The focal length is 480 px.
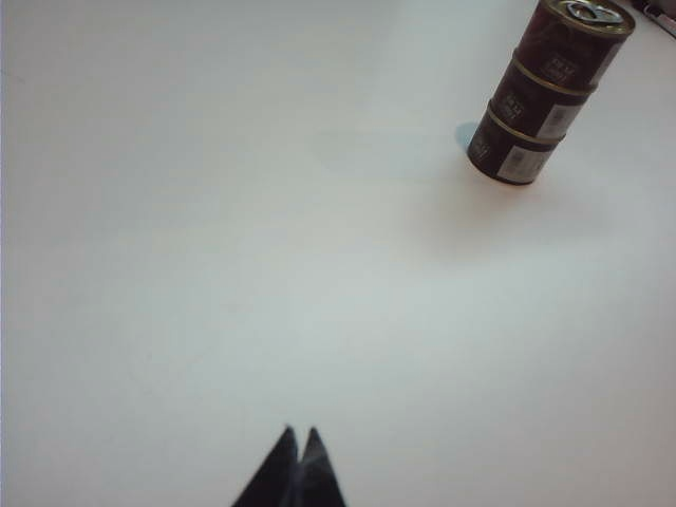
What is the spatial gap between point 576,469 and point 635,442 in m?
0.037

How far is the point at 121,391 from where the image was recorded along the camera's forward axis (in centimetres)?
17.6

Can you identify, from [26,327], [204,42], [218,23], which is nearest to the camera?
[26,327]

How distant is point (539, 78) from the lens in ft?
0.904

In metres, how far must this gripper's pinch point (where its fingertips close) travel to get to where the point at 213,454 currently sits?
0.088

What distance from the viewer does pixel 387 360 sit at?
210 mm

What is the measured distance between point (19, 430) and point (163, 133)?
0.176 m

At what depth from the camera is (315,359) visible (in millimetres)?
202

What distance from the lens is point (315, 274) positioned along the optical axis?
23.4cm

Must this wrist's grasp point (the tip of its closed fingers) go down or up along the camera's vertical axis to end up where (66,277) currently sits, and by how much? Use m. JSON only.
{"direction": "up", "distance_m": 0.029}

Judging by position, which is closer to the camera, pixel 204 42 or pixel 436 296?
pixel 436 296

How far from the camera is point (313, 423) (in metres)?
0.184

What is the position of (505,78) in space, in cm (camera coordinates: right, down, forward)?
(9.8, -10.9, 29.8)

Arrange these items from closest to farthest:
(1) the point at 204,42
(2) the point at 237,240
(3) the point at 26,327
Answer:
1. (3) the point at 26,327
2. (2) the point at 237,240
3. (1) the point at 204,42

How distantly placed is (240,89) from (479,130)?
16.5 cm

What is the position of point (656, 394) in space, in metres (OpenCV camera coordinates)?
(0.148, 0.067, 0.231)

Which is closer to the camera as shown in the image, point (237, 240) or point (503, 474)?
point (503, 474)

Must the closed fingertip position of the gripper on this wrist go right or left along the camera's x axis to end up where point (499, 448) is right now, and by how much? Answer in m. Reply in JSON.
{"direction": "right", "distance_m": 0.070}

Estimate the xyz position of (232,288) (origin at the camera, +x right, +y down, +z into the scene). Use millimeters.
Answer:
(-52, 15, 217)

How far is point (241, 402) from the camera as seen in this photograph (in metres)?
0.183

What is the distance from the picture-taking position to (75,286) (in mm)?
201

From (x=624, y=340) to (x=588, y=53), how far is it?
0.503 feet

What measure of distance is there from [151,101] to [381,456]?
24.7 centimetres

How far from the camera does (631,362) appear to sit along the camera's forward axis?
0.241 metres

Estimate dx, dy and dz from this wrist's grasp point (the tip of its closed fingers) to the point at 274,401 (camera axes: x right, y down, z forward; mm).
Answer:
(-19, 19, 91)

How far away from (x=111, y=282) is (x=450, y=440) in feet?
0.510

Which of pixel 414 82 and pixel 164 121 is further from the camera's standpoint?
pixel 414 82
